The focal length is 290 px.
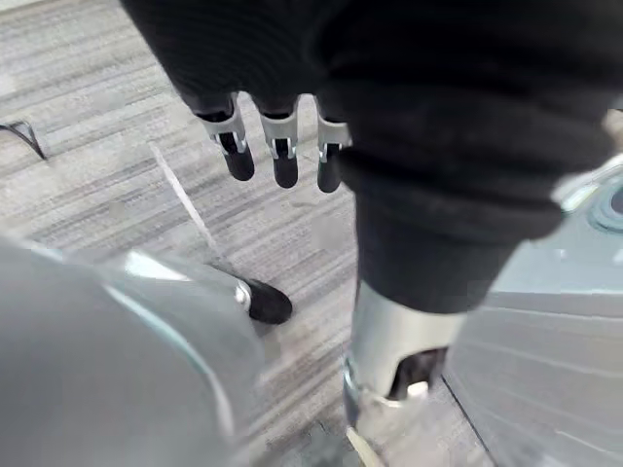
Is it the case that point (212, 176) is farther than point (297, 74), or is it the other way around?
point (212, 176)

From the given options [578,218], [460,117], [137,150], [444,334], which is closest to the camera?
[460,117]

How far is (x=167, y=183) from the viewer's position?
1.765 feet

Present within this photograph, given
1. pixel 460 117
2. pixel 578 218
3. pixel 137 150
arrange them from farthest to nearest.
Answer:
1. pixel 137 150
2. pixel 578 218
3. pixel 460 117

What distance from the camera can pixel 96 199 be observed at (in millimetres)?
512

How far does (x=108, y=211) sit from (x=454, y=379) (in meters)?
0.702

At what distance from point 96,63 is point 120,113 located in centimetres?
11.2

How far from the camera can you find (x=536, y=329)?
31.3 cm

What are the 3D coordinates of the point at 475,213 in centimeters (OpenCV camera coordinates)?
(2.6, -0.5, 4.9)

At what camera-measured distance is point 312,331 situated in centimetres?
55.8

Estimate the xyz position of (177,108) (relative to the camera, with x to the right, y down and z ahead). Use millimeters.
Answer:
(-271, -258, 563)

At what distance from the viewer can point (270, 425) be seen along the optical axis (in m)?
0.513

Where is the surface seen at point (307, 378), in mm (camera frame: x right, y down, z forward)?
(-23, 251, 541)

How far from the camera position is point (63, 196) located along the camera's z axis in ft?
1.656

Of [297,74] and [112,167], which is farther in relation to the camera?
[112,167]

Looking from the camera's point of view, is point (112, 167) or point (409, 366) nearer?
point (409, 366)

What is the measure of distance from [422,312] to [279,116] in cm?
9.4

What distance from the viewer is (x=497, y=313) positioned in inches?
13.82

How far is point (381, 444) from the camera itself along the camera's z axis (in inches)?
21.92

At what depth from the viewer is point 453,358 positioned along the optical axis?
1.709ft

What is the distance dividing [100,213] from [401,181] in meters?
0.606

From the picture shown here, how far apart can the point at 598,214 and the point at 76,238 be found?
0.777 meters

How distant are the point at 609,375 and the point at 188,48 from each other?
0.394 metres
